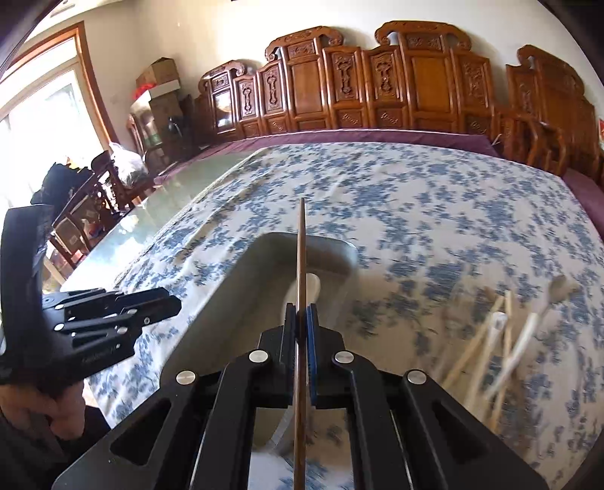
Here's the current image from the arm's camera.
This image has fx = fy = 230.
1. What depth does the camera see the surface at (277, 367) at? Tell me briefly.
It's 0.08 m away.
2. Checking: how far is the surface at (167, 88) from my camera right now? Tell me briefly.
It's roughly 1.32 m from the lens.
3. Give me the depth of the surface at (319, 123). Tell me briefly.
Its depth is about 1.21 m.
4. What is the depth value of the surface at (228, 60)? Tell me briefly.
Approximately 1.21 m.
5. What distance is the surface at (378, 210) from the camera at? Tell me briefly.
About 0.33 m from the camera.
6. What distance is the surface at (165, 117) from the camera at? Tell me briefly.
It's roughly 1.43 m from the lens.
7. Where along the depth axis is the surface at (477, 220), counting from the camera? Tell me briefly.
I'd say 0.28 m.
